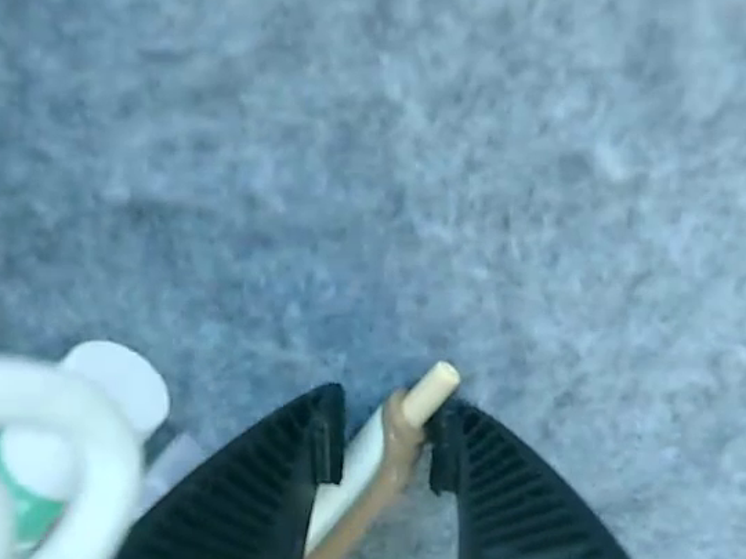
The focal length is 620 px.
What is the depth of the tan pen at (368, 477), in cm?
11.0
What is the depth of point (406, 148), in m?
0.10
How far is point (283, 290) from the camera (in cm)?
11.3
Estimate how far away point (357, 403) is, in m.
0.12
